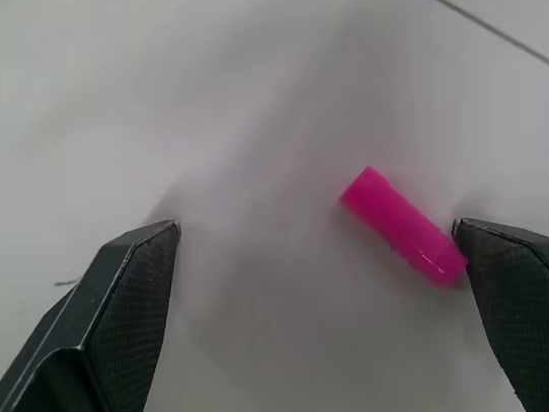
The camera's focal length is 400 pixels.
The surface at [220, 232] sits 11.0 cm from the camera.
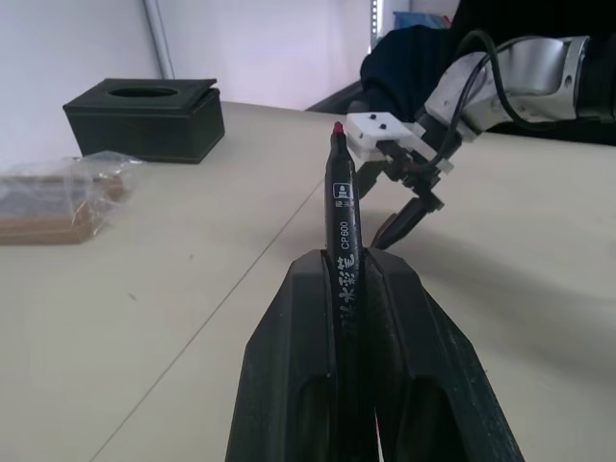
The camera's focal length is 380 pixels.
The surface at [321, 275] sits 7.7 cm from the camera.
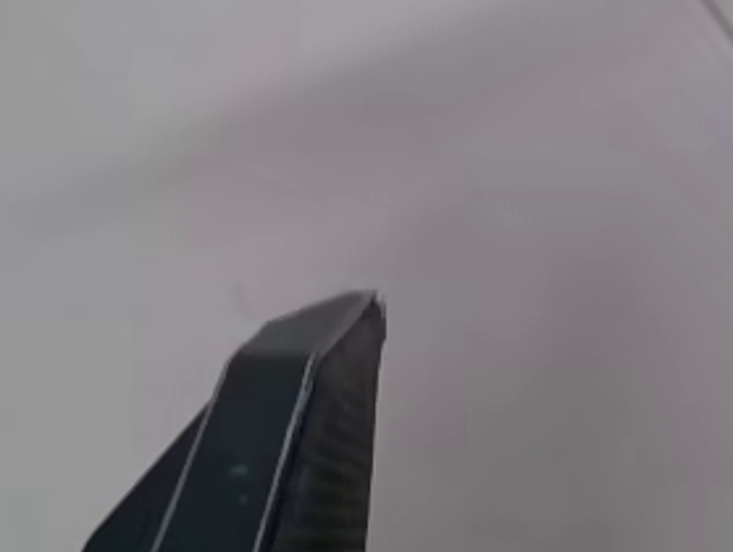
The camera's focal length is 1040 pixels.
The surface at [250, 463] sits 6.8 cm from the camera.
